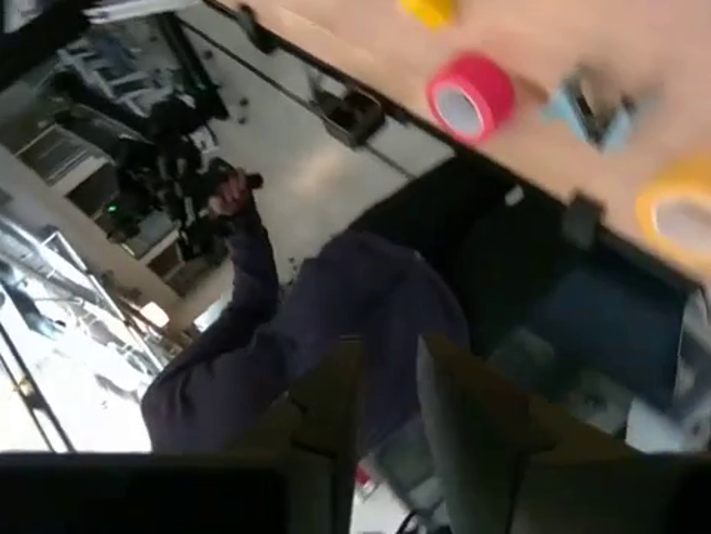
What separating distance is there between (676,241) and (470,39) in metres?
0.180

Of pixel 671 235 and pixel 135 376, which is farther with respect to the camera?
pixel 135 376

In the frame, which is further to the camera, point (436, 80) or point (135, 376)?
point (135, 376)

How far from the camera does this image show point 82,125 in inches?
30.96

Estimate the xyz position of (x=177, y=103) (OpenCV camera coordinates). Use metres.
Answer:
(-0.308, -0.281, 0.815)

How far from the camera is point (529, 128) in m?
0.342

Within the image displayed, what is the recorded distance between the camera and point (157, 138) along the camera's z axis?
77.8cm

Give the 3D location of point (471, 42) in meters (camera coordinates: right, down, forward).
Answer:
(0.077, -0.150, 0.322)

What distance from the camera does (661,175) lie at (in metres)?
0.275

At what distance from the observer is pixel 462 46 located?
331 millimetres

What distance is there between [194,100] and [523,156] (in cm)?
64.8

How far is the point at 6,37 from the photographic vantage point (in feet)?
1.870

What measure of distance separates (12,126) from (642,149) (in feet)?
17.006

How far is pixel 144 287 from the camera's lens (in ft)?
13.354

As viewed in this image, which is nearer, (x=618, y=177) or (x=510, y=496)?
(x=510, y=496)

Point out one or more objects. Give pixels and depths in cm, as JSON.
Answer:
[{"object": "red roll", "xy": [471, 97], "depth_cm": 32.2}, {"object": "yellow roll", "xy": [702, 208], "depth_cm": 25.6}]

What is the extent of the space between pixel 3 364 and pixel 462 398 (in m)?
3.463

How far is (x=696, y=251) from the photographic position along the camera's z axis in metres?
0.279
